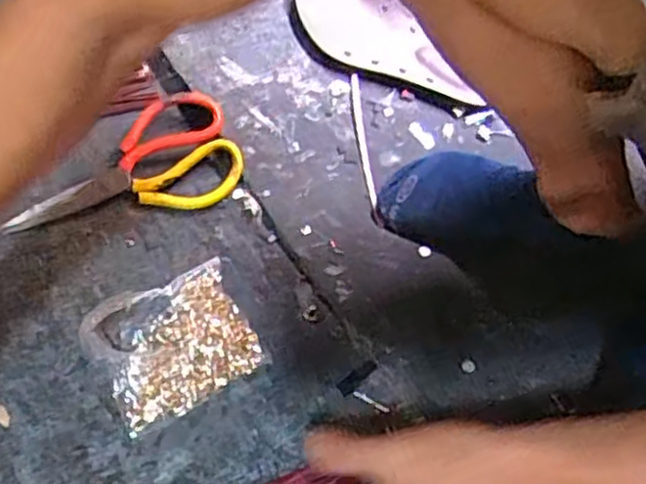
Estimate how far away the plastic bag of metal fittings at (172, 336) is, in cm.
61.7
